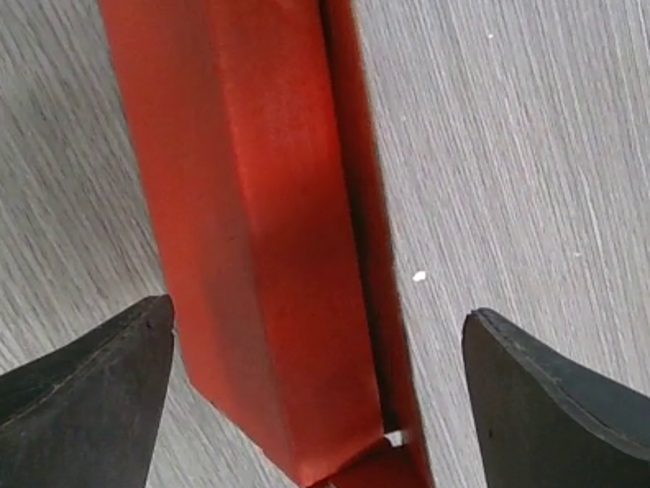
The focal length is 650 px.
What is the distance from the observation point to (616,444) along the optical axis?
0.07 metres

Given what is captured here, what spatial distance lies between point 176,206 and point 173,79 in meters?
0.04

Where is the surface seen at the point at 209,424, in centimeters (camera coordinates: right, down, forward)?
(-4.1, 6.3, 22.6)

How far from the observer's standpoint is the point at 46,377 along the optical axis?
0.317ft

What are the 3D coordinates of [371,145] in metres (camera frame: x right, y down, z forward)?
(0.010, -0.020, 0.131)

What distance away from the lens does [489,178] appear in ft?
0.84

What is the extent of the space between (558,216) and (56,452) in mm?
238

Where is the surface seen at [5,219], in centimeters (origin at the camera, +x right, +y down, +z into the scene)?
(-9.3, -0.7, 18.6)

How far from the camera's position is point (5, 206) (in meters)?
0.18

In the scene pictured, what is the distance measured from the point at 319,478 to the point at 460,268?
129mm

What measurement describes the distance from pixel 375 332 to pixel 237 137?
0.186 ft

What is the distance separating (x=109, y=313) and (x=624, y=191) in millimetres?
227

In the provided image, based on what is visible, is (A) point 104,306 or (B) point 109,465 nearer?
(B) point 109,465

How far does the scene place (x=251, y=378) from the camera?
156 millimetres

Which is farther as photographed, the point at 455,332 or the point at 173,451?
the point at 455,332

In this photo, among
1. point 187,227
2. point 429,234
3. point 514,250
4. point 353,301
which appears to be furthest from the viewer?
point 514,250

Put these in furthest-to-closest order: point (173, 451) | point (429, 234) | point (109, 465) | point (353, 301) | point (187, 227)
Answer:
point (429, 234) > point (173, 451) > point (187, 227) > point (353, 301) > point (109, 465)

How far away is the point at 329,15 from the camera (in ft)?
0.41

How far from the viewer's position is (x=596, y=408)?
0.09 m

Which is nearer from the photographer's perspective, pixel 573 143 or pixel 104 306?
pixel 104 306

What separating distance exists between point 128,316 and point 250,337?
2.9 cm

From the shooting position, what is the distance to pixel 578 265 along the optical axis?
288 mm

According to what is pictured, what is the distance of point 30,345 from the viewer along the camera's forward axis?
0.20 m
